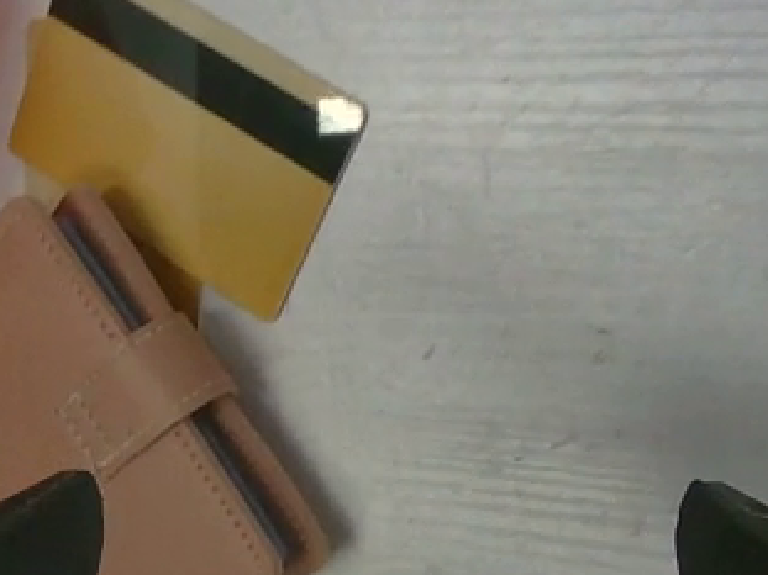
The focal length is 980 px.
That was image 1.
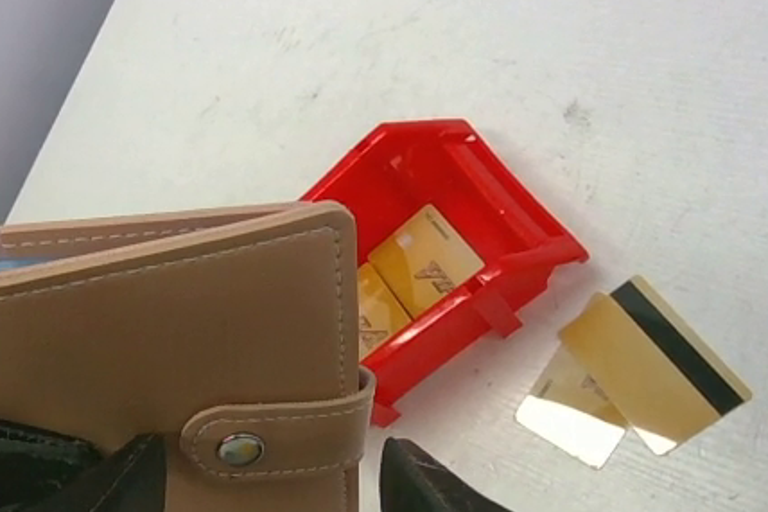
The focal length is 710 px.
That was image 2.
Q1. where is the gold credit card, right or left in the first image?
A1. left

